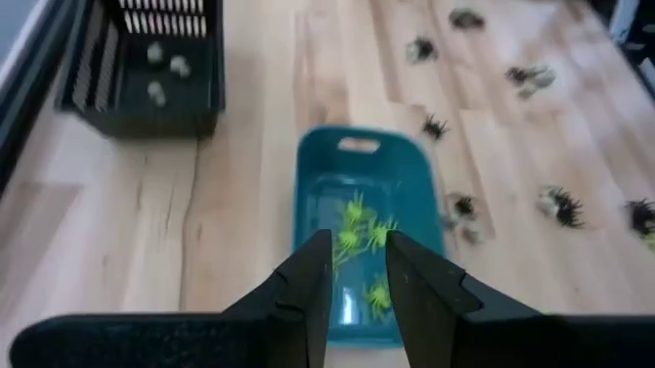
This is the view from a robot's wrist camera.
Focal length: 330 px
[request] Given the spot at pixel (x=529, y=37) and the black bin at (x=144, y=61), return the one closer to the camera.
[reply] The black bin at (x=144, y=61) is in front.
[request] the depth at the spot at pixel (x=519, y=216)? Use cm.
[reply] 32.4 cm or so.
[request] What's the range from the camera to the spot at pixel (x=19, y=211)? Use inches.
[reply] 9.3 in, roughly.
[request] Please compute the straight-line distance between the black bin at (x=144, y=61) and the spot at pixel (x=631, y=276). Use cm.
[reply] Looks like 51.2 cm.
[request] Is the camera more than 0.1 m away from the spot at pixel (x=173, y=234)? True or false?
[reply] true
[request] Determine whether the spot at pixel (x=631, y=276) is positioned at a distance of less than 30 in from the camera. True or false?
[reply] true
